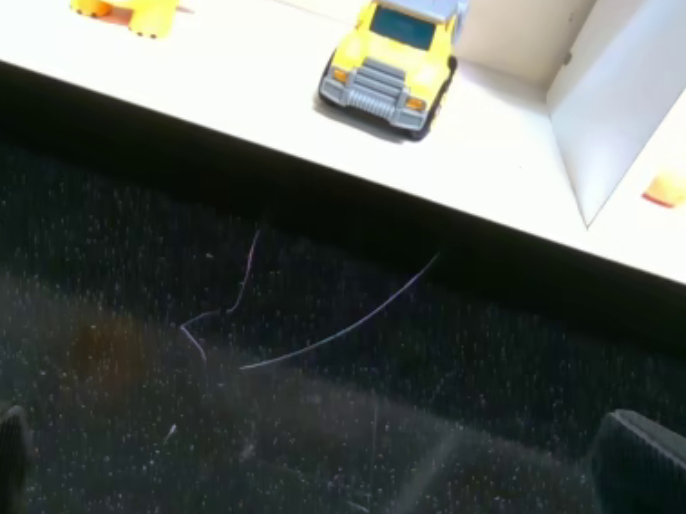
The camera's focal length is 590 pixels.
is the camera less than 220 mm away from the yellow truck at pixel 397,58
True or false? false
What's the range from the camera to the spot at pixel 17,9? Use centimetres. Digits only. 31.6
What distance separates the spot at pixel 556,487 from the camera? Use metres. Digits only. 0.289
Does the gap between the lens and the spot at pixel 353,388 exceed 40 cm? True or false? false
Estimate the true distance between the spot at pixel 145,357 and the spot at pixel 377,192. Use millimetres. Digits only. 237
